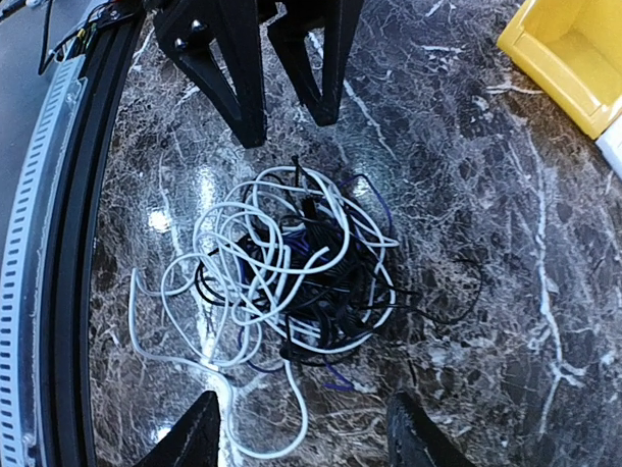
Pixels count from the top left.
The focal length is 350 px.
Give me the range from the camera to the surface at column 66, row 330.
=> around 22 centimetres
37 centimetres — is the surface at column 160, row 95 closer than that to the camera? Return a boolean.
=> true
Tell me the distance from the viewpoint to the surface at column 265, row 439.
=> around 19 centimetres
